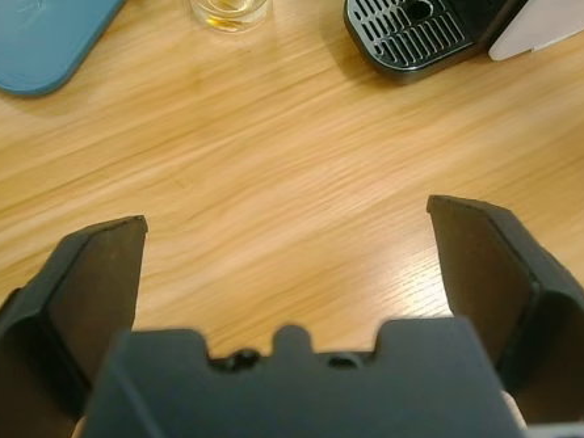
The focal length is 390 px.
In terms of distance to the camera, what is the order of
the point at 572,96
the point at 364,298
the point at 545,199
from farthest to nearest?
the point at 572,96, the point at 545,199, the point at 364,298

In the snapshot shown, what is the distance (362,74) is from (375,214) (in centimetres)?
11.4

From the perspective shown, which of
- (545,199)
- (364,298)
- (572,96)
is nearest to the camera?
(364,298)

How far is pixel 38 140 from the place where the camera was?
0.288 metres

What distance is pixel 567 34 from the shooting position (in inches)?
12.95

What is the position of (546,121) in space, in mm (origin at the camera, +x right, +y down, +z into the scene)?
(200, -76, 314)

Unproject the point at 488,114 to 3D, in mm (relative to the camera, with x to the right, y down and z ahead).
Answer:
(154, -81, 313)

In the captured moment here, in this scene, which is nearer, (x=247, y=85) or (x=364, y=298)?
(x=364, y=298)

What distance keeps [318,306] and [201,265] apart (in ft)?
0.286

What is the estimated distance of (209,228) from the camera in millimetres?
279

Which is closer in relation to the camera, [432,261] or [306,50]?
[432,261]

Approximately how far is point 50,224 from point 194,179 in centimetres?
10.6

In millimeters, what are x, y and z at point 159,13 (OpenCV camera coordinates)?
(-105, -163, 319)

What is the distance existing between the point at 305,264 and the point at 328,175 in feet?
0.229

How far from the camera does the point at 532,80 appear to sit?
32.3 cm

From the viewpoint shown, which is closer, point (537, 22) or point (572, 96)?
point (537, 22)

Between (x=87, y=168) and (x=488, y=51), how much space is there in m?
0.316

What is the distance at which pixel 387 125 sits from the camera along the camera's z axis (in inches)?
12.07

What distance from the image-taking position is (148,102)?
300 mm

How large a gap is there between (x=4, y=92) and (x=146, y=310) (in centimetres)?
19.9

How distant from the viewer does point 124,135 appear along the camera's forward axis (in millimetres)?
293

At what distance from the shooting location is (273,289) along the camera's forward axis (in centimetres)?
27.2

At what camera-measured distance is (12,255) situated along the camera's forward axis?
266 mm
